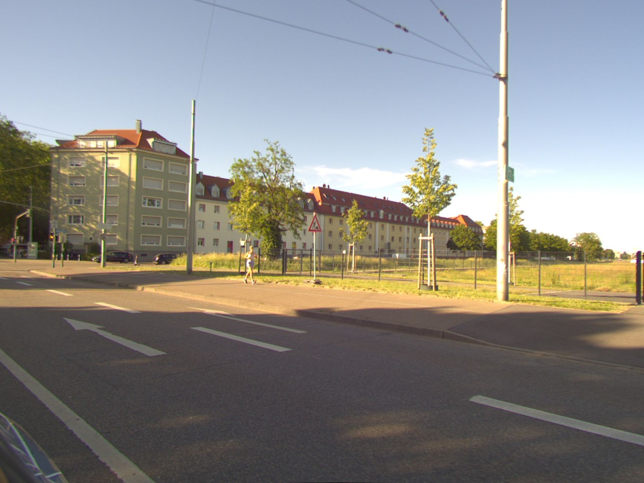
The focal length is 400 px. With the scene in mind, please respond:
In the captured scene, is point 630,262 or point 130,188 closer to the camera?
point 630,262

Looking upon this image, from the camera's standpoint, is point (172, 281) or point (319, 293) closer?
point (319, 293)

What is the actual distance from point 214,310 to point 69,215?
204 feet

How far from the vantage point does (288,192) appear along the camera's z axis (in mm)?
51673

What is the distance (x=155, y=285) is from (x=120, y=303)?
21.6 ft

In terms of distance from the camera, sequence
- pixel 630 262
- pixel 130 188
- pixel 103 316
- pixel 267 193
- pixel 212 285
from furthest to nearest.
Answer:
1. pixel 130 188
2. pixel 267 193
3. pixel 212 285
4. pixel 630 262
5. pixel 103 316

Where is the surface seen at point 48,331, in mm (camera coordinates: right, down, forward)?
(-5606, 1809, 8527)

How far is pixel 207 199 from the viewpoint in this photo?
7204cm

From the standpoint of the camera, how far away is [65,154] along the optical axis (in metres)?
64.0

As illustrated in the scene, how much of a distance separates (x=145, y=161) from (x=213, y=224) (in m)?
14.9

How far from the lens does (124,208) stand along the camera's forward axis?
205 feet

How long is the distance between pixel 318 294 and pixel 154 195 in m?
56.1

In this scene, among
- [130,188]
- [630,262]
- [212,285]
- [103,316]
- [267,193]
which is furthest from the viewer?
[130,188]

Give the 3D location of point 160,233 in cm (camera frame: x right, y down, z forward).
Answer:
(-2553, -126, 6493)

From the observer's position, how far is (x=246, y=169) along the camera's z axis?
53678 millimetres

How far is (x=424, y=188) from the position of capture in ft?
47.8

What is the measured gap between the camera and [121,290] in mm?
19327

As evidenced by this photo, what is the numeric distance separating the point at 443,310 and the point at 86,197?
6613cm

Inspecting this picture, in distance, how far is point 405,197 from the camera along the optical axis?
15.1 m

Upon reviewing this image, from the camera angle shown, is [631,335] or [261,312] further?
[261,312]

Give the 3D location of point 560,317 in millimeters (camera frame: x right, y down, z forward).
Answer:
(5812, 1801, 9548)

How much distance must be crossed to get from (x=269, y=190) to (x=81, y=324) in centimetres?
4426

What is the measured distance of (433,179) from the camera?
14.6 m
